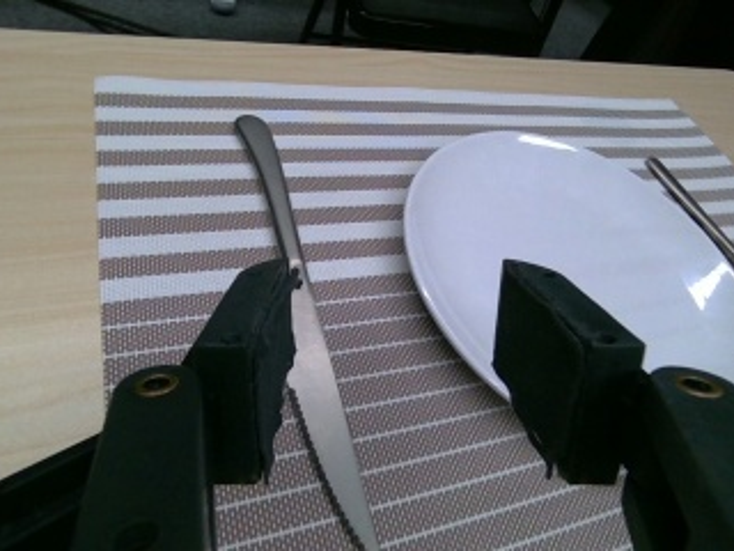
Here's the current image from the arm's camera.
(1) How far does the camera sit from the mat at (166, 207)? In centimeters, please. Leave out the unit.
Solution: 23.8
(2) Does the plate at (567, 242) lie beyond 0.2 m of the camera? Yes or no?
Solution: yes
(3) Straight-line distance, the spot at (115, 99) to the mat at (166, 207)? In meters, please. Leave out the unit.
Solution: 0.083
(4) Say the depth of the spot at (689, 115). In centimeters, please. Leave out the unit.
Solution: 42.8
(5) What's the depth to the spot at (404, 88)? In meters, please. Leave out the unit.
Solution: 0.347
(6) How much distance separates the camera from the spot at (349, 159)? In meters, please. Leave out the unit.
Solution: 0.290
